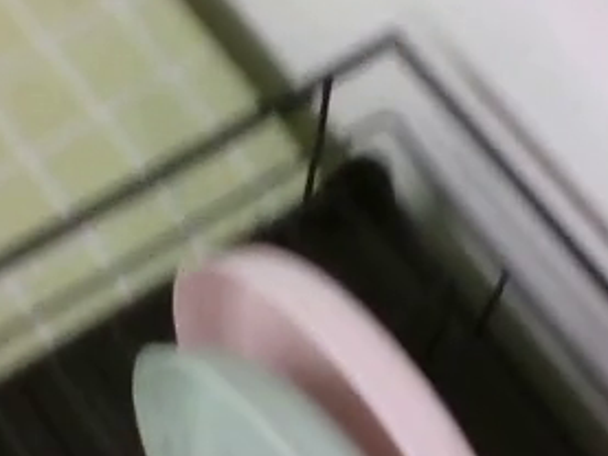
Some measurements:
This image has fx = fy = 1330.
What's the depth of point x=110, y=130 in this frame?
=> That's 615 mm.
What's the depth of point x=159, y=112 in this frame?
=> That's 620 mm.
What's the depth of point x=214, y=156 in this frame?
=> That's 613 mm.
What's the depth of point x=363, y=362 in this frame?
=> That's 391 mm.
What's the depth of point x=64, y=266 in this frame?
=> That's 586 mm.
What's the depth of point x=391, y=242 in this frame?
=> That's 585 mm.
